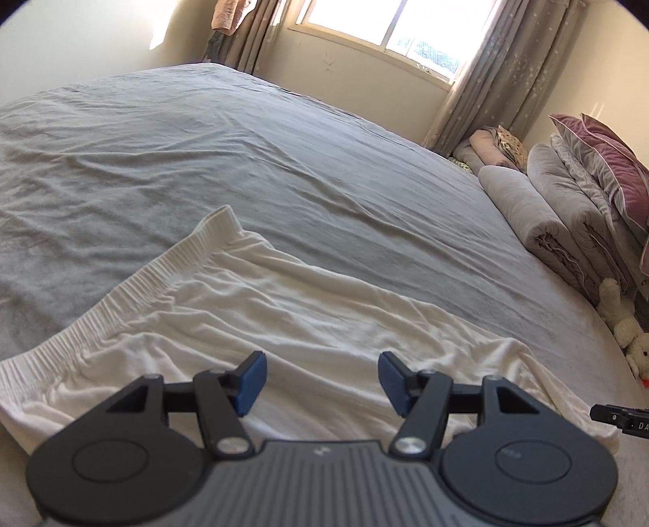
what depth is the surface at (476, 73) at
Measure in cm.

The surface at (476, 73) lies at roughly 160.4 cm from the camera.

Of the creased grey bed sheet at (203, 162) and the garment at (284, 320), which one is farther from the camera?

Comparing the creased grey bed sheet at (203, 162) and the garment at (284, 320), the more distant object is the creased grey bed sheet.

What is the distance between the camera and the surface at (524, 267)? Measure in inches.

The surface at (524, 267) appears at a camera distance of 22.0 in.

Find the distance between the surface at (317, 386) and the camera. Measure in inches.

Relative to the camera, the surface at (317, 386) sits at a depth of 7.3 in.

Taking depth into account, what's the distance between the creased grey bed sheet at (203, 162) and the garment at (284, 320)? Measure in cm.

The distance from the creased grey bed sheet at (203, 162) to the garment at (284, 320) is 26.3 cm.

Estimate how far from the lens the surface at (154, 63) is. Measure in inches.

The surface at (154, 63) is at a depth of 53.4 in.

